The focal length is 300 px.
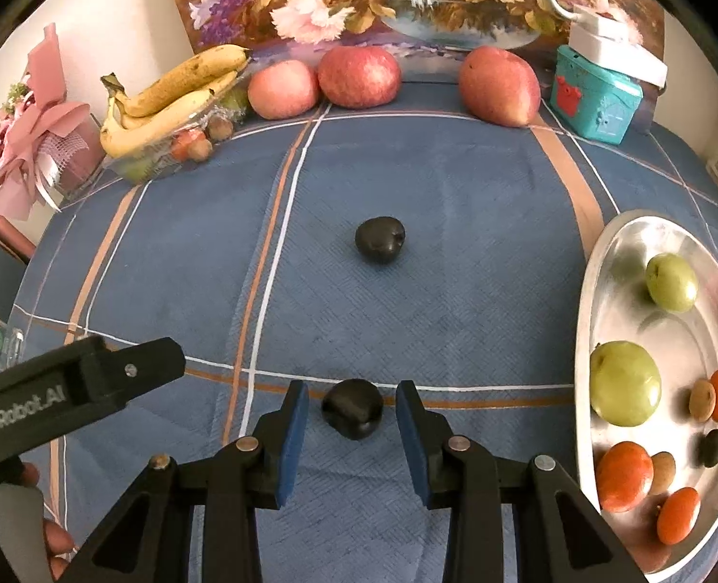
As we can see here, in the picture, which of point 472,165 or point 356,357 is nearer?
point 356,357

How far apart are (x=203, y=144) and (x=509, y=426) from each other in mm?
323

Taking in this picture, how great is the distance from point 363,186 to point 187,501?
18.8 centimetres

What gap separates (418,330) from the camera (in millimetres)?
140

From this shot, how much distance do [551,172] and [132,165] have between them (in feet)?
1.310

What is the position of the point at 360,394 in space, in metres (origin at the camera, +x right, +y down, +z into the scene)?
(0.001, 0.043, 0.117)

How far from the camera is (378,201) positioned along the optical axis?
0.582 feet

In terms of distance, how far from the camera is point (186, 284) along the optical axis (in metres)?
0.177

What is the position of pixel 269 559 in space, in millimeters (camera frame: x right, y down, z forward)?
(-44, 133, 96)

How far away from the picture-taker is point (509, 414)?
0.115m

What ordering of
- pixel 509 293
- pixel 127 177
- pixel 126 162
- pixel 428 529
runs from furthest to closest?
pixel 127 177 > pixel 126 162 > pixel 509 293 > pixel 428 529

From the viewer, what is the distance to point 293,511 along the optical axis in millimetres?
108

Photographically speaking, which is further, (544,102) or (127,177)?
(127,177)

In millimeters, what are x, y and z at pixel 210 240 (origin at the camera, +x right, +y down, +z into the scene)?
(-106, -38, 190)

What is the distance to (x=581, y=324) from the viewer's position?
9.8 centimetres

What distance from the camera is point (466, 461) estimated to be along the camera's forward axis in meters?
0.066

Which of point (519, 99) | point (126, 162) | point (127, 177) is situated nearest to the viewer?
point (519, 99)

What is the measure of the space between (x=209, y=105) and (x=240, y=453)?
0.281 m

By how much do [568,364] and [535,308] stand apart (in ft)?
0.114

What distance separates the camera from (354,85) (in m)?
0.212

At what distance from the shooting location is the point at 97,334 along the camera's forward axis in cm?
17.5

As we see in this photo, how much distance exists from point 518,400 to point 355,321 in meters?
0.090
